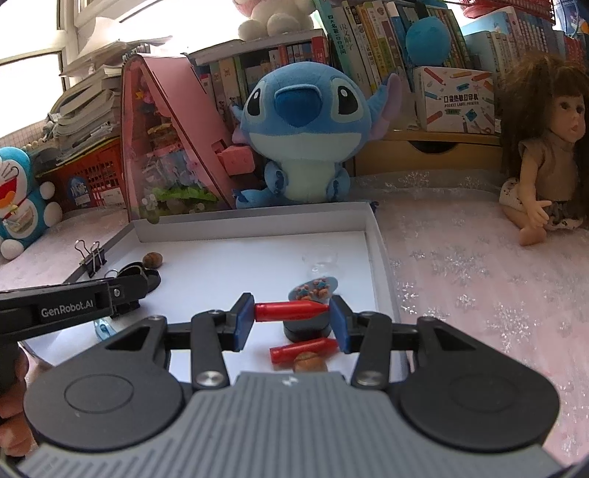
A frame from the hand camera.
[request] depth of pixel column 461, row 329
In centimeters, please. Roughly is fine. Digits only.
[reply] 16
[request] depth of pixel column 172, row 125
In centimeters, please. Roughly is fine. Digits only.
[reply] 30
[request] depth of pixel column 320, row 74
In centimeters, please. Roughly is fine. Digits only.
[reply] 25
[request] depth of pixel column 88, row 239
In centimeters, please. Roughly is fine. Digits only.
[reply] 37
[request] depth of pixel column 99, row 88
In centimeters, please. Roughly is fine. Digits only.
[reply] 34
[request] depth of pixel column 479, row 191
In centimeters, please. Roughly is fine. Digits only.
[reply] 32
